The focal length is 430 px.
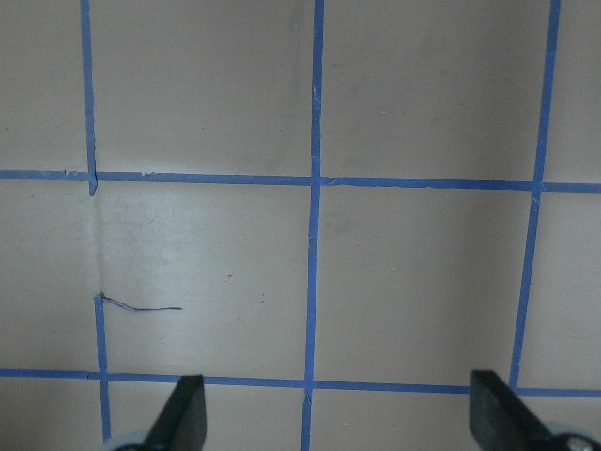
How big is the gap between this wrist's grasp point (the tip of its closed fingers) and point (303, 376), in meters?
0.37

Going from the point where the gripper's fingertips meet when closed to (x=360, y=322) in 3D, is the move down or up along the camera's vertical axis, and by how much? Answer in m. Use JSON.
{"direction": "down", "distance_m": 0.055}

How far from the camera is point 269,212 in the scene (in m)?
0.48

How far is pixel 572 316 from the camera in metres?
0.49

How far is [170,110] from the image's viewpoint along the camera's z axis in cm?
46.4

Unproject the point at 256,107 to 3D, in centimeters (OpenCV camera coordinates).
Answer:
(-5.2, -12.2, 46.1)

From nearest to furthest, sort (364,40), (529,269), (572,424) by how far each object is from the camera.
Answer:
(364,40)
(529,269)
(572,424)

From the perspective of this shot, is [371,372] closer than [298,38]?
No

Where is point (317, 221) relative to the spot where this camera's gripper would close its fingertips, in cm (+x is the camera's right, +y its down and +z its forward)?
(0.2, -6.1, 32.0)

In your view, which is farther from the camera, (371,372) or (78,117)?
(371,372)

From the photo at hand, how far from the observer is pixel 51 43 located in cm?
45.5

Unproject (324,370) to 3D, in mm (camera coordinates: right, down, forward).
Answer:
(21, 174, 510)

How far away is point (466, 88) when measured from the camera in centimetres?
45.2

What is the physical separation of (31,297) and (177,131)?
0.26 m

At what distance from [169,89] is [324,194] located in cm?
19.9

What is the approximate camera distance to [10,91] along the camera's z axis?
0.47m

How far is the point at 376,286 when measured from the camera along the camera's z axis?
49.1 cm

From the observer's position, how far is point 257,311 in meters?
0.50

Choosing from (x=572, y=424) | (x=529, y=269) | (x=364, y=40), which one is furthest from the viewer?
(x=572, y=424)

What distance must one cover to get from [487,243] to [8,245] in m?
0.54

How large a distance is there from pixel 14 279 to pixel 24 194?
0.10 m

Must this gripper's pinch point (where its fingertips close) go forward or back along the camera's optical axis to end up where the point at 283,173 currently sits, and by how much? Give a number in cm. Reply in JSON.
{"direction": "forward", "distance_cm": 31.3}

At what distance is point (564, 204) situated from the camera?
46.9 cm

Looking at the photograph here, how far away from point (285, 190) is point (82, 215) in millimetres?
231

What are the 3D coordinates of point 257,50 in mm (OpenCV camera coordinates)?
(-50, -179, 451)

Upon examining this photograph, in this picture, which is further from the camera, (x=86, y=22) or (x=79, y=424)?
(x=79, y=424)

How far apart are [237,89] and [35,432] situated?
48.6 centimetres
